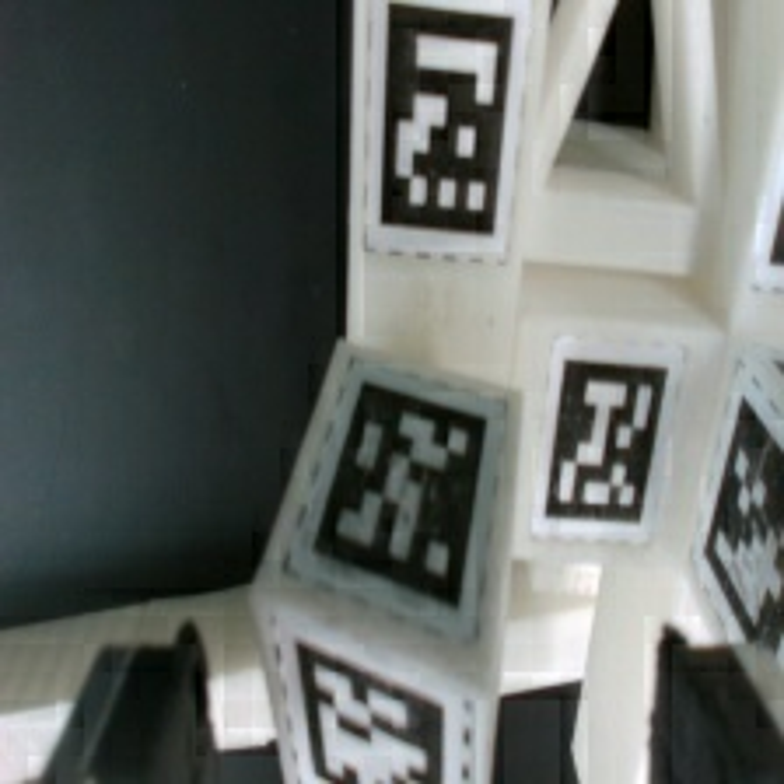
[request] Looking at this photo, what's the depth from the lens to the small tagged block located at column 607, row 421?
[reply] Approx. 11 centimeters
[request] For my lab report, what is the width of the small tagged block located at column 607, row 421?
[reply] Approx. 2 centimeters
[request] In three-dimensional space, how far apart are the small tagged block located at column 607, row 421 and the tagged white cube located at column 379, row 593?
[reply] Approx. 6 centimeters
